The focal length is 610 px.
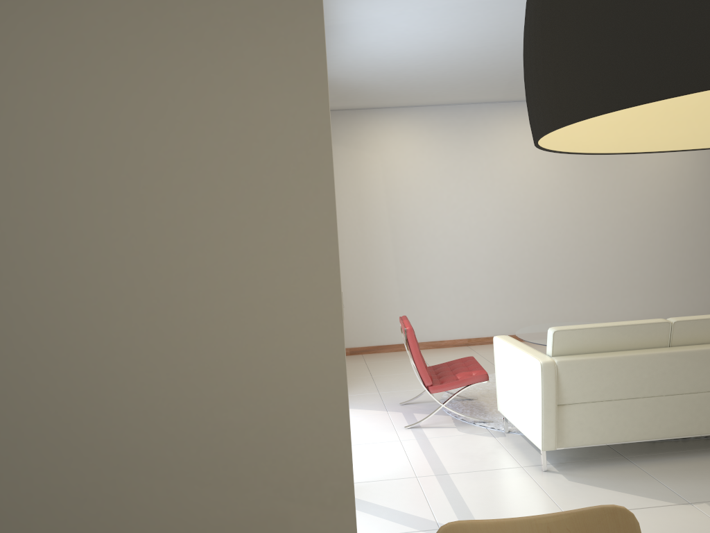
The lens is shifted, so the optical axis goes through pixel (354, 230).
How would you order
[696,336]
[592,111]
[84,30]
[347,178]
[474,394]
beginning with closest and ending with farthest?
[592,111]
[84,30]
[696,336]
[474,394]
[347,178]

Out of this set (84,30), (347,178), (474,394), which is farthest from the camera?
(347,178)

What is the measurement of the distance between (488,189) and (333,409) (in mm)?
6372

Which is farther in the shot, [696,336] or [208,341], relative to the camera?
[696,336]

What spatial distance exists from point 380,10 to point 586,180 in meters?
4.88

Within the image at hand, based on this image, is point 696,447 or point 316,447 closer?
point 316,447

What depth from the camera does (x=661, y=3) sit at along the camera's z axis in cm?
48

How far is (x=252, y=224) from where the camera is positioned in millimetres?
2121

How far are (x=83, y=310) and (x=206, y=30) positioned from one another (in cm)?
104

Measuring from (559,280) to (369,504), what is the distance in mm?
5378

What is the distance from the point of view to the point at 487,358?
23.9 feet

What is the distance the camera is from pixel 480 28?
16.4 ft

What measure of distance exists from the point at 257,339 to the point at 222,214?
1.48 ft

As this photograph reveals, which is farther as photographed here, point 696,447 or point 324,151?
point 696,447

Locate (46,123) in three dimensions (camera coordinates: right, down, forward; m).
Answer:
(-1.04, -0.36, 2.07)

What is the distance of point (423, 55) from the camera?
18.7 feet

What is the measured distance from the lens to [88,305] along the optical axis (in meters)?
2.08

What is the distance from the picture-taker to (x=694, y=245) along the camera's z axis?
27.4 feet

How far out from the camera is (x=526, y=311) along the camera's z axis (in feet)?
26.8

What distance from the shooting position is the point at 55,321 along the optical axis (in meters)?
2.07

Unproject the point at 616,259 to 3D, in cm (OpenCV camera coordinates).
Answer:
(351, 40, 826)

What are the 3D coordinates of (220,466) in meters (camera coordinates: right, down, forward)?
(-0.46, 0.81, 2.11)

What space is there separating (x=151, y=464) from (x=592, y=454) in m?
3.18
